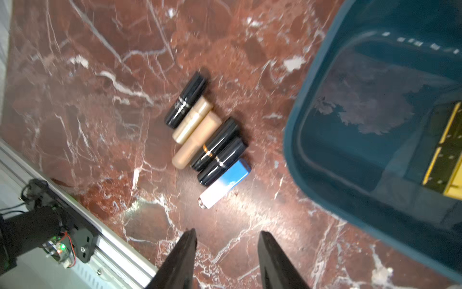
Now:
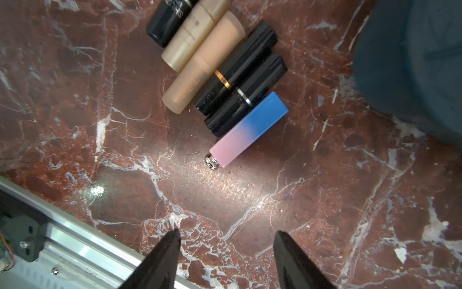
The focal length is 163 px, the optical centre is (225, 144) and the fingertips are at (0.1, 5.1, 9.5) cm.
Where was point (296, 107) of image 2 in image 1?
[260, 167]
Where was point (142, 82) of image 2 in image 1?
[162, 146]
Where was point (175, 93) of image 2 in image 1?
[180, 157]
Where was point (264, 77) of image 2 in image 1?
[231, 151]
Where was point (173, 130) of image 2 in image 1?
[180, 178]
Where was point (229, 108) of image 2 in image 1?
[212, 169]
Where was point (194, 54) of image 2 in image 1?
[190, 136]
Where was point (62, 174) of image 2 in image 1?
[110, 202]
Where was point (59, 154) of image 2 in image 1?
[110, 189]
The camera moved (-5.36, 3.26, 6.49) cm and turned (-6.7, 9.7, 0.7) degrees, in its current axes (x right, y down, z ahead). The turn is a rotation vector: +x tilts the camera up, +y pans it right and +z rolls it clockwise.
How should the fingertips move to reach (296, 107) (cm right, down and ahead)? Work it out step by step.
In image 1: (260, 167)
Lens distortion: small
With the camera's turn undone = (260, 167) rotated by (6.7, -9.7, -0.7) degrees = (232, 147)
Disparity in x = 232 - 296 = -64 px
Pixels from centre = 232 - 225 = 7 px
Depth = (focal length × move right - pixels from centre × move ahead) / disparity = (163 × (-5.36) - 7 × 6.49) / (-64) = (-873.68 - 45.43) / (-64) = -919.11 / (-64) = 14.4 cm
Right of the camera ≈ 6.3 cm
Down from the camera ≈ -3.1 cm
Offset = (right, down, depth) - fingertips = (6.3, -3.1, 14.4) - (0.1, 5.1, 9.5) = (6.2, -8.2, 4.9) cm
If I closed now, would that point be between the fingertips? no
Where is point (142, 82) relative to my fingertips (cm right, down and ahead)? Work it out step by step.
In image 1: (162, 146)
Lens distortion: small, but non-square pixels can throw off triangulation
Depth by eye ≈ 15.6 cm
Right of the camera ≈ -8.0 cm
Down from the camera ≈ -5.5 cm
Offset = (right, down, depth) - fingertips = (-8.0, -5.5, 15.6) - (0.1, 5.1, 9.5) = (-8.1, -10.6, 6.1) cm
If I closed now, would that point be between the fingertips? no
